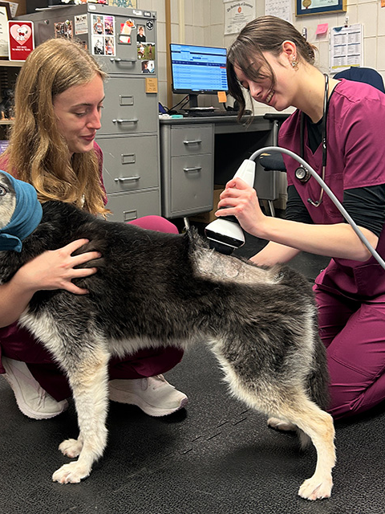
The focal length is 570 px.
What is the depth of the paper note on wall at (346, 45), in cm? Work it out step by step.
Endpoints: (345, 25), (345, 68)
Physical size ≈ 32.4 cm
Apparent size = 68 - 25 = 43 px
Depth = focal length * physical size / apparent size = 570 * 32.4 / 43 = 429.5 cm
